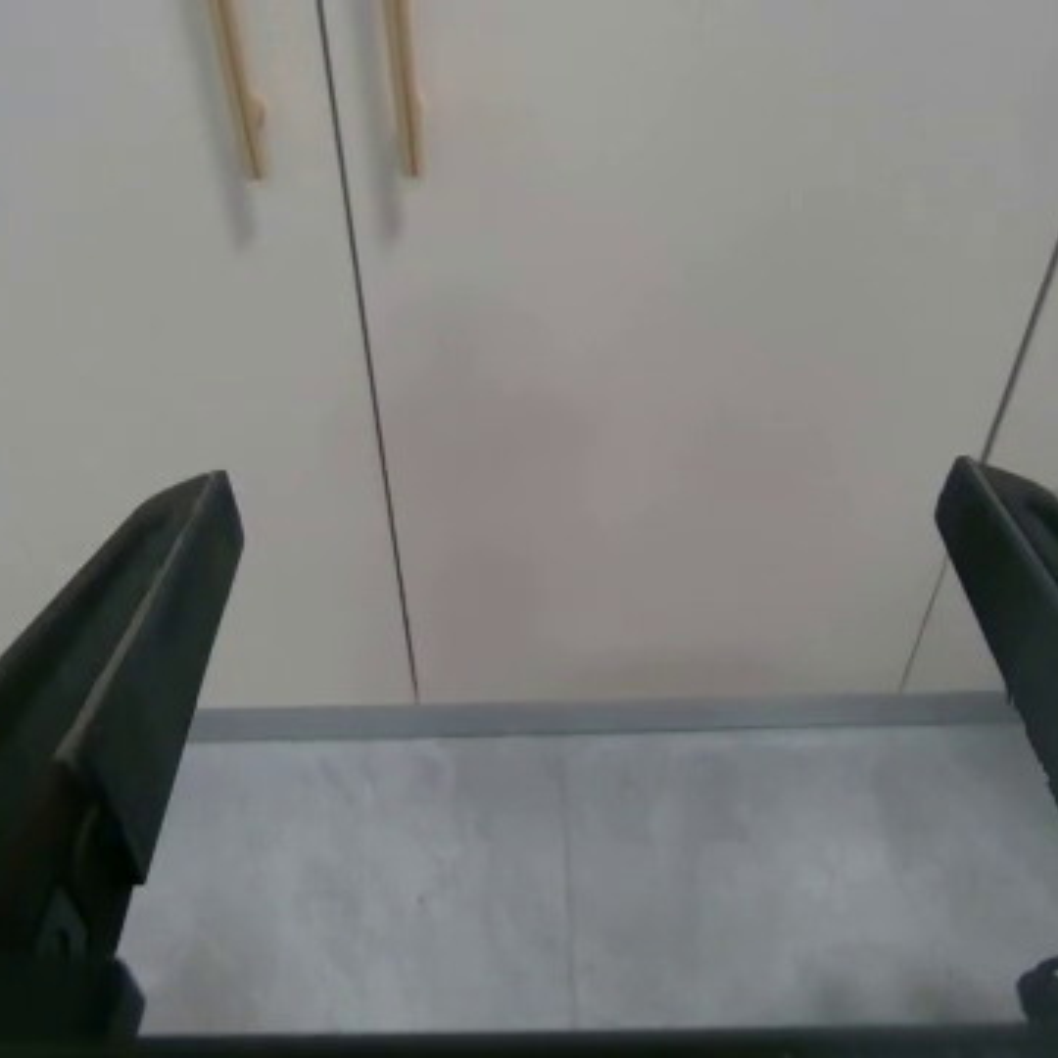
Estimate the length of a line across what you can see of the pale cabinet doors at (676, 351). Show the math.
Real size ≈ 38.3 cm
Edge pixels: (377, 351), (1012, 351)
Size in pixels = 1012 − 377 = 635 px
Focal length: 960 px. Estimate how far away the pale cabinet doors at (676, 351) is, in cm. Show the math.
Distance = focal length × real size / size in pixels = 960 × 38.3 / 635 = 57.9 cm
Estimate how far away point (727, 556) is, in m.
0.676
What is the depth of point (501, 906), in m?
0.748
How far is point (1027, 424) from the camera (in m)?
0.609
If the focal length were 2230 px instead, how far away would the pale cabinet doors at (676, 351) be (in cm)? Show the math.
Distance = focal length × real size / size in pixels = 2230 × 38.3 / 635 = 134.5 cm
